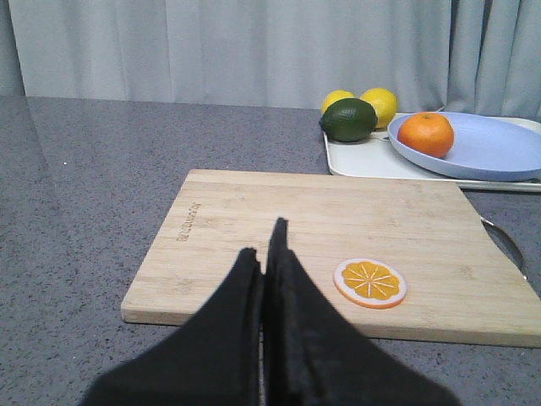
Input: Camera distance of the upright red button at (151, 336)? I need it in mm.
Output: I can't answer that: there isn't an upright red button in the photo.
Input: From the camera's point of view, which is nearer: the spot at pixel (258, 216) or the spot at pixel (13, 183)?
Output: The closer one is the spot at pixel (258, 216).
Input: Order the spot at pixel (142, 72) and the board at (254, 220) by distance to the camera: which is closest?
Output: The closer one is the board at (254, 220).
